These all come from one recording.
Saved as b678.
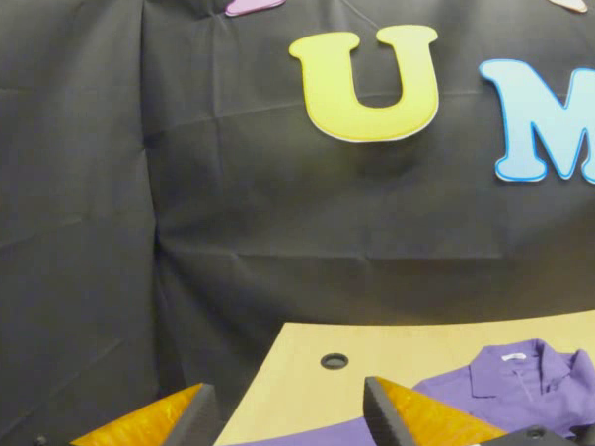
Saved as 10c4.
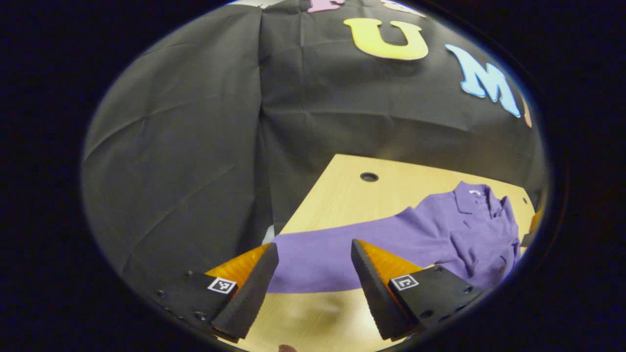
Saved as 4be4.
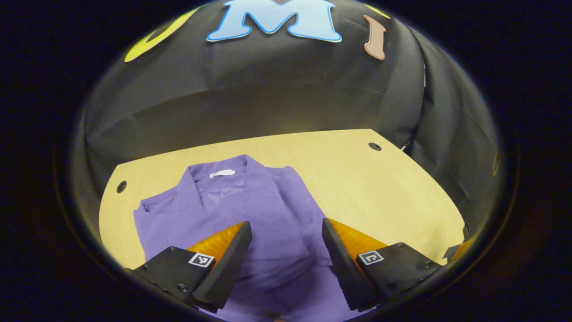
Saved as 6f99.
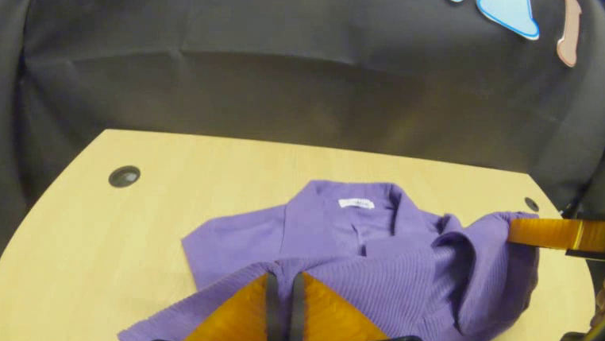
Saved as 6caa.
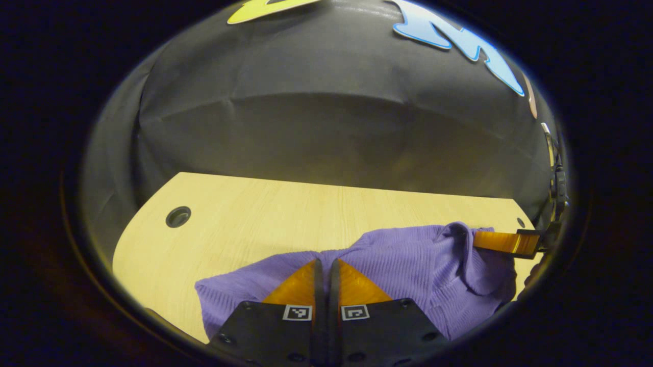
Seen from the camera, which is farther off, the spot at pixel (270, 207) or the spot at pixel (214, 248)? When the spot at pixel (270, 207) and the spot at pixel (214, 248) are compared by camera distance, the farther is the spot at pixel (270, 207).
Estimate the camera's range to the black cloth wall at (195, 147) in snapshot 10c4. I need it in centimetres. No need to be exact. The z-distance from the camera to the black cloth wall at (195, 147) in snapshot 10c4 is 46 centimetres.
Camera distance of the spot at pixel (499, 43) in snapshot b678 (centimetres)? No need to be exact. The camera sees the spot at pixel (499, 43) in snapshot b678 at a depth of 54 centimetres.
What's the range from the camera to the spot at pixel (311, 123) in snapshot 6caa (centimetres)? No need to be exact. The spot at pixel (311, 123) in snapshot 6caa lies at roughly 26 centimetres from the camera.
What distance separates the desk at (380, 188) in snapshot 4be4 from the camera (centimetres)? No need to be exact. The distance between the camera and the desk at (380, 188) in snapshot 4be4 comes out to 28 centimetres.
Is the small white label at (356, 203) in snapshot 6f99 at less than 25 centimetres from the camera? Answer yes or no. no
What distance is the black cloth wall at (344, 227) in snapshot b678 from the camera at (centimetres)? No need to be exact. The z-distance from the camera to the black cloth wall at (344, 227) in snapshot b678 is 75 centimetres.
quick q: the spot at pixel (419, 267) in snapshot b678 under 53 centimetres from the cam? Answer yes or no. no
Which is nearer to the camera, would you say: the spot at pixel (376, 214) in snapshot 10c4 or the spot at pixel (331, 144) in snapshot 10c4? Of the spot at pixel (376, 214) in snapshot 10c4 and the spot at pixel (331, 144) in snapshot 10c4, the lower depth value goes to the spot at pixel (376, 214) in snapshot 10c4.
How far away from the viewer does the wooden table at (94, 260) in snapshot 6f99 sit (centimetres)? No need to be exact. The scene depth at the wooden table at (94, 260) in snapshot 6f99 is 21 centimetres.
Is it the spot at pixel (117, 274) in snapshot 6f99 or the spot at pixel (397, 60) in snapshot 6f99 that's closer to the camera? For the spot at pixel (117, 274) in snapshot 6f99 versus the spot at pixel (397, 60) in snapshot 6f99, closer to the camera is the spot at pixel (117, 274) in snapshot 6f99.
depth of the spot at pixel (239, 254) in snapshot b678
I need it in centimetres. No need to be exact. The spot at pixel (239, 254) in snapshot b678 appears at a camera distance of 85 centimetres.
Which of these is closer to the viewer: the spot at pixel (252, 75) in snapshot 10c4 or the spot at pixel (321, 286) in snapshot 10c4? Of the spot at pixel (252, 75) in snapshot 10c4 and the spot at pixel (321, 286) in snapshot 10c4, the lower depth value goes to the spot at pixel (321, 286) in snapshot 10c4.
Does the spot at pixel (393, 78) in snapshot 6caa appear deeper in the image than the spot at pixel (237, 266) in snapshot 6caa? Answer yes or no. yes
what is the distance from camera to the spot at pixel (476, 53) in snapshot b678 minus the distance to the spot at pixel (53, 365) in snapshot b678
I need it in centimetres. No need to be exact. The spot at pixel (476, 53) in snapshot b678 sits deeper in the scene than the spot at pixel (53, 365) in snapshot b678, by 8 centimetres.
